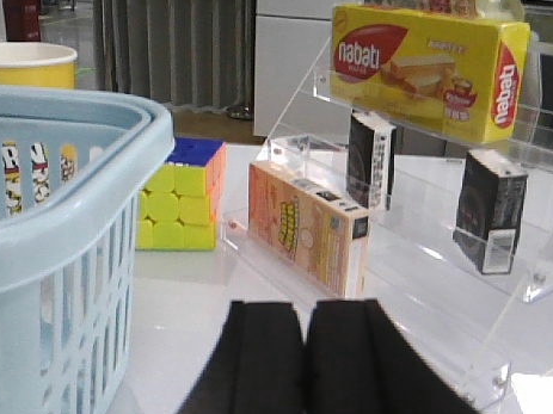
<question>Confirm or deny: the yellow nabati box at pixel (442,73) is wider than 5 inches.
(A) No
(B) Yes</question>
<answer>A</answer>
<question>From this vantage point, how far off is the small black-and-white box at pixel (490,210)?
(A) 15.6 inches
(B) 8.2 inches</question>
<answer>A</answer>
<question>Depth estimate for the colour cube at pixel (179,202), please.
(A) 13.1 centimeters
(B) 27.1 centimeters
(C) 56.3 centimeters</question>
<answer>C</answer>
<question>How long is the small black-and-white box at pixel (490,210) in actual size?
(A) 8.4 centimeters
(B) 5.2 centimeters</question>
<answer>A</answer>
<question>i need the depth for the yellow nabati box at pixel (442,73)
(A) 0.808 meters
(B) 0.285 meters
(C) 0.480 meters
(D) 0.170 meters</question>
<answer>C</answer>
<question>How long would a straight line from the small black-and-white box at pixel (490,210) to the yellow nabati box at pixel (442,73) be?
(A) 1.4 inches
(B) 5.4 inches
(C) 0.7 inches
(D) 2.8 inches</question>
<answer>B</answer>
